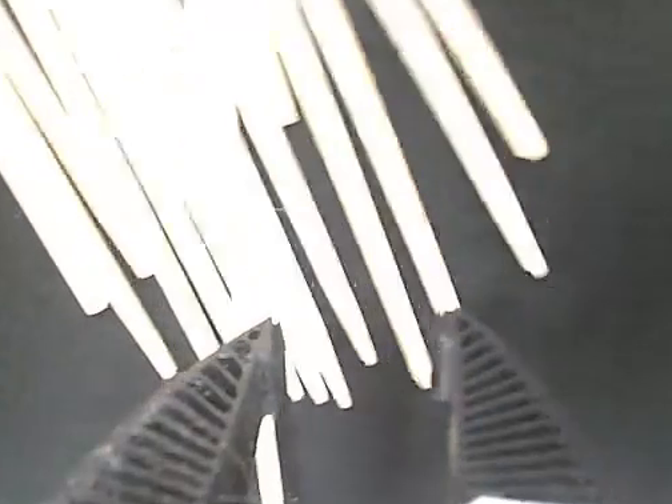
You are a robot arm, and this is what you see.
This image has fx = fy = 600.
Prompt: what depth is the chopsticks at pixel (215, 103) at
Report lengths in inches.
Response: 5.7

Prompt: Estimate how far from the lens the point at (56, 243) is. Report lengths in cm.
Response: 14.7

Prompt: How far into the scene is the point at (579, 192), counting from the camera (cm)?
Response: 15.8

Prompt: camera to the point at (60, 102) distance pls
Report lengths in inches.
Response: 5.6

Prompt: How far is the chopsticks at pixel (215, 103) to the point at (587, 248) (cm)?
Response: 10.3

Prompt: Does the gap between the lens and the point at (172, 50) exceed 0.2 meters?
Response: nope

